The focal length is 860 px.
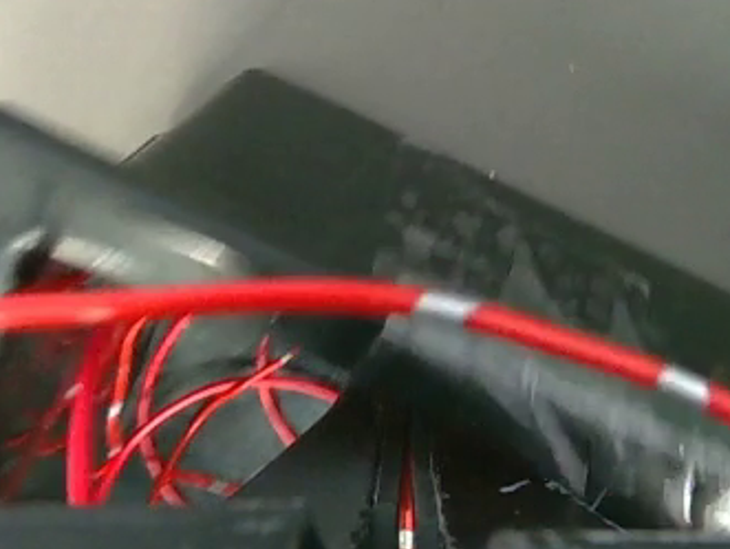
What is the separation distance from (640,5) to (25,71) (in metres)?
0.109

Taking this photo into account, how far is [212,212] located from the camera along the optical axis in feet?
0.294

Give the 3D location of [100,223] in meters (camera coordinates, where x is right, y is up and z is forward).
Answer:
(-0.027, 0.005, 0.088)

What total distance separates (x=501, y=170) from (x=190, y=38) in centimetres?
5.9

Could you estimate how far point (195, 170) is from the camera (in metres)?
0.099

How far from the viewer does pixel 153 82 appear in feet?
0.510

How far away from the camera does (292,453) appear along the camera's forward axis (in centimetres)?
9.6

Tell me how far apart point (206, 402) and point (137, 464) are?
0.017 m

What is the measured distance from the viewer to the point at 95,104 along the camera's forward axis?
6.26 inches

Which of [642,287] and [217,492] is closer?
[642,287]

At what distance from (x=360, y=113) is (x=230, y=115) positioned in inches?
1.32

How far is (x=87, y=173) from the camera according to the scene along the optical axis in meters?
0.087

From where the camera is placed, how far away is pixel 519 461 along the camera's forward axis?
0.092 metres

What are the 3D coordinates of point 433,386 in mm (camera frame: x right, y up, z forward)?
(7, -12, 94)

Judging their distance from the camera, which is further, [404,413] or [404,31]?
[404,31]

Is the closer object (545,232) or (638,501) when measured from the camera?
(638,501)

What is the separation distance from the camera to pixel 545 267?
0.122 metres

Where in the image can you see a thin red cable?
(261, 303)

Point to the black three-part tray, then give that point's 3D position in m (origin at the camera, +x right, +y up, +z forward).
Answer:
(503,230), at (0.021, 0.007, 0.129)
